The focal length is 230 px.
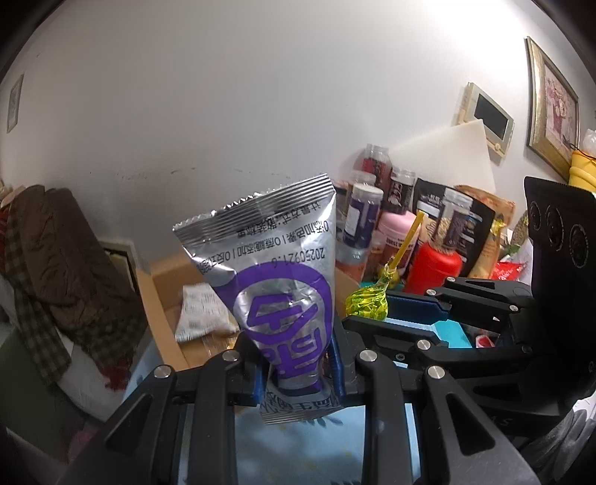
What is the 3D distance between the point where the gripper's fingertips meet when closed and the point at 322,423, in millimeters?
225

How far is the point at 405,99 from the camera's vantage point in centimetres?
44.4

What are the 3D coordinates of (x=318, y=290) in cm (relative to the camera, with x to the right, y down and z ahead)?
(0.7, 1.3, 7.6)

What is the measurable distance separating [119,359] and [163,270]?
1.623ft

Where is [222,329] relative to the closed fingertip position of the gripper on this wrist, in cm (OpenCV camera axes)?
(-10.5, 7.5, 16.9)

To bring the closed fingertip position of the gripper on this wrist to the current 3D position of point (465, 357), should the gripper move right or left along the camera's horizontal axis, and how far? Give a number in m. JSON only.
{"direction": "right", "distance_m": 0.074}

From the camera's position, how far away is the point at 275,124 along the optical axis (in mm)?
510

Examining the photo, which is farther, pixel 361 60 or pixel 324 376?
pixel 361 60

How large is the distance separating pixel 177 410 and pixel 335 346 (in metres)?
0.066

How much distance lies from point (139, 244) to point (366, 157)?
811 millimetres

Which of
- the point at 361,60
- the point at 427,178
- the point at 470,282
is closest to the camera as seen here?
the point at 470,282

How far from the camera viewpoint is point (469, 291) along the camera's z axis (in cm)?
12.4

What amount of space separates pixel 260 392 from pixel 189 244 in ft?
0.184

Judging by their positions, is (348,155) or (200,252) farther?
(348,155)

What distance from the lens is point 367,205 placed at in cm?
39.3

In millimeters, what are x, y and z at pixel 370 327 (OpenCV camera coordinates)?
(38, 39, 110)

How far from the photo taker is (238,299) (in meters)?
0.071

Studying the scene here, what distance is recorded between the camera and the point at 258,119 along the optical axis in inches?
19.82

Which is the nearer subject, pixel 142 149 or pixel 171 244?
pixel 142 149

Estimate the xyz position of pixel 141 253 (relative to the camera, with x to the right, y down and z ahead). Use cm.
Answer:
(-59.7, 0.3, 73.1)

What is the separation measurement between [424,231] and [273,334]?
0.539 metres

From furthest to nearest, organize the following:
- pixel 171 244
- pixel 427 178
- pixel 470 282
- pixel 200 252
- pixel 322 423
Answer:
pixel 171 244 > pixel 427 178 > pixel 322 423 > pixel 470 282 > pixel 200 252

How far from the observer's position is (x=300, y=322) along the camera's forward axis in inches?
2.85

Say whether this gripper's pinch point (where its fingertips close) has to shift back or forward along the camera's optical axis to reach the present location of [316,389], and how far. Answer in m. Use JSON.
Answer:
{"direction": "back", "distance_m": 0.046}

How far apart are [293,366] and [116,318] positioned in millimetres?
818

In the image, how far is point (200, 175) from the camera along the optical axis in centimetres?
58.3

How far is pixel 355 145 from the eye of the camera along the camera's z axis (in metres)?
0.526
